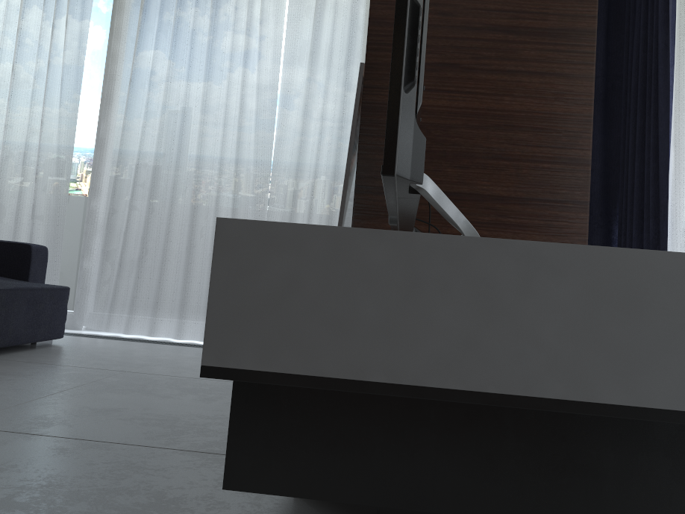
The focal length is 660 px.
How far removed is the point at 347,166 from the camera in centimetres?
226

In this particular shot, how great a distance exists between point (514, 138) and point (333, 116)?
1.98 m

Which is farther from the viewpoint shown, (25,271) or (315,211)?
(315,211)

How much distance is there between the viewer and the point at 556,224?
2.20 m

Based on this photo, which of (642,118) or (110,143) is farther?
(110,143)

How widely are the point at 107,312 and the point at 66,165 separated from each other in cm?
98

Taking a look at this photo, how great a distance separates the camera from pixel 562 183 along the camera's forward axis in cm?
220

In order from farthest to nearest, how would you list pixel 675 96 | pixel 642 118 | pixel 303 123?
1. pixel 303 123
2. pixel 642 118
3. pixel 675 96

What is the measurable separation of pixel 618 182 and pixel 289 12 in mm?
2259

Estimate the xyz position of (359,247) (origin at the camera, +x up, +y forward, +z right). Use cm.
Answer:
(1, 83, 2)

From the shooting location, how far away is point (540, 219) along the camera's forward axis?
86.9 inches

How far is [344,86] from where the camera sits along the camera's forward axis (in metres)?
3.96

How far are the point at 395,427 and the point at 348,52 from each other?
11.0 ft

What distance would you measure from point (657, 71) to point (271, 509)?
3.03 m

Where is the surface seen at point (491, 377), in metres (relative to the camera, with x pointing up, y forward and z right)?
(-0.15, 0.81, 0.18)

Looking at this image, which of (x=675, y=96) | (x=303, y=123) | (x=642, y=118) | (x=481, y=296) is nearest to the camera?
(x=481, y=296)

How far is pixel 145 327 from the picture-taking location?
13.3ft

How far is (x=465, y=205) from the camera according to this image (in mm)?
2229

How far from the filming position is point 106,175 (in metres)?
4.13

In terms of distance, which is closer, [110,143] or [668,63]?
[668,63]

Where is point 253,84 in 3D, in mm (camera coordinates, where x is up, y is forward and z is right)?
(1080, 4076, -560)

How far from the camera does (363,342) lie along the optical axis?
822 millimetres

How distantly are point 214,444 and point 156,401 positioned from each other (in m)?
0.55
